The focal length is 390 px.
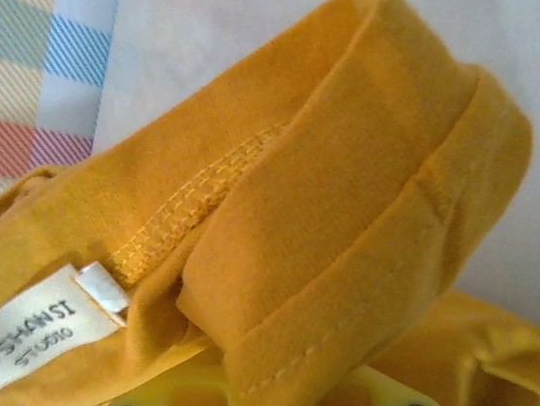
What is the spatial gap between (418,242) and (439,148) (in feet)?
0.051

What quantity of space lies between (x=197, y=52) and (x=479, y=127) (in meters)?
0.364

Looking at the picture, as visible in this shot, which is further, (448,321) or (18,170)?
(18,170)

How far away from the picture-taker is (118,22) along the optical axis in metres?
0.580

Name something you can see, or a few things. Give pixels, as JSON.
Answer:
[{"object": "label", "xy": [24, 338]}]

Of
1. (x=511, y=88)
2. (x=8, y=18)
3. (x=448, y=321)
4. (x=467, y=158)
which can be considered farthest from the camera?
(x=8, y=18)

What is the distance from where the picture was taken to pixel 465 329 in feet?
0.463

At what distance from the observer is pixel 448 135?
0.063 metres

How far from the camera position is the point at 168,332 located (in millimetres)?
92

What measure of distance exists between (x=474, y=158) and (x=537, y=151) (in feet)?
0.398

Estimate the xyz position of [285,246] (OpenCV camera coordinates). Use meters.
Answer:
(0.003, 0.008, 0.069)

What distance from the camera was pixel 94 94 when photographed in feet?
2.158

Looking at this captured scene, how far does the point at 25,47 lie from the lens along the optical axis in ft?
1.915

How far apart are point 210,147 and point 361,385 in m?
0.055

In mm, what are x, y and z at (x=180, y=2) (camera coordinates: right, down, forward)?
(-97, -215, 424)

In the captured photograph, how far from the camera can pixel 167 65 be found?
17.06 inches

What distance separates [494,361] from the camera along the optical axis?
0.135 metres

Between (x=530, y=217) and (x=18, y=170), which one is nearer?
(x=530, y=217)
